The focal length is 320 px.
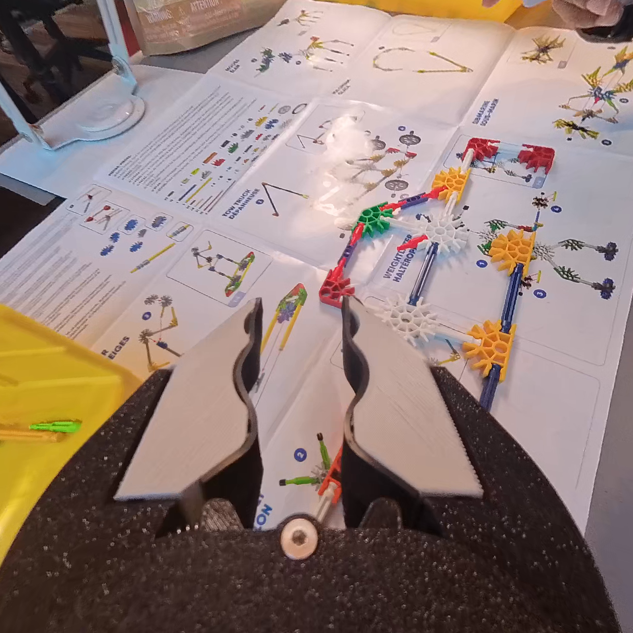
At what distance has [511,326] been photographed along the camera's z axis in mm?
189

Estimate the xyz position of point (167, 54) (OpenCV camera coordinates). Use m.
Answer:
(-0.202, -0.349, 0.450)

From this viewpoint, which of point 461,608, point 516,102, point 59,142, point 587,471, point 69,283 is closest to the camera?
point 461,608

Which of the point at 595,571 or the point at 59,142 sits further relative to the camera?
the point at 59,142

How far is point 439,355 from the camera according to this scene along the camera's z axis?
0.621 feet

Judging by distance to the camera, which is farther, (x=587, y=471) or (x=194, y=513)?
(x=587, y=471)

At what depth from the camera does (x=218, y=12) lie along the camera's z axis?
0.425 meters

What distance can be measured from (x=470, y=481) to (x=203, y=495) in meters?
0.054

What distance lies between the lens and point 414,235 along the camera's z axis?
0.779 feet

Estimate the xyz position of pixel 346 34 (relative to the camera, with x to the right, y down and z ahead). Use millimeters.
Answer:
(34, -332, 403)

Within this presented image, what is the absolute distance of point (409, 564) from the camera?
0.154 ft

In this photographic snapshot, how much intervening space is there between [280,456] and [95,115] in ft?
1.370

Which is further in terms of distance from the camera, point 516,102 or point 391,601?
point 516,102

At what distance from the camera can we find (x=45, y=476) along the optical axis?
170mm

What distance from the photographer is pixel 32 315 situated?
0.231m

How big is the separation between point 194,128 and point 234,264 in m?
0.195

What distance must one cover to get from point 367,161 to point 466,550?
0.291 m

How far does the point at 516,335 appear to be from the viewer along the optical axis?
191 millimetres

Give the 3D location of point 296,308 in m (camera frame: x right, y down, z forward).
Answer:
(-0.014, -0.005, 0.216)

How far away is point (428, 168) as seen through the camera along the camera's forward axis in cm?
27.4

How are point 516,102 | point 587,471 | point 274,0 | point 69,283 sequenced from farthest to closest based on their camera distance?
1. point 274,0
2. point 516,102
3. point 69,283
4. point 587,471

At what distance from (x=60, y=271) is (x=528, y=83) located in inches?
17.52

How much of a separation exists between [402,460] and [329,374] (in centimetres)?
12.2
